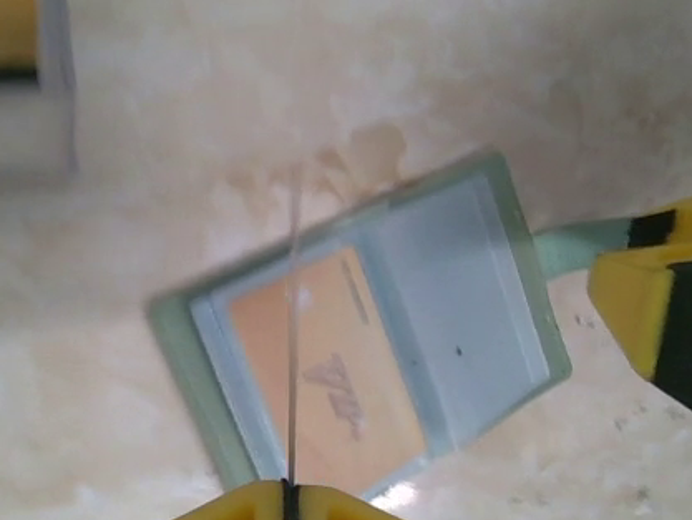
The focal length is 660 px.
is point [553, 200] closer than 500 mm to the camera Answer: yes
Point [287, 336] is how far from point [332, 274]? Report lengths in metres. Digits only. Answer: 0.029
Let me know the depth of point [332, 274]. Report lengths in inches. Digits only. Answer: 9.5
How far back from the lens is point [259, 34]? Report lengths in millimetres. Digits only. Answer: 237
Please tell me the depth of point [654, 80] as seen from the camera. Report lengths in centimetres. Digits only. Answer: 33.2
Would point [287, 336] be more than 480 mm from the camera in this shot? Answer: no
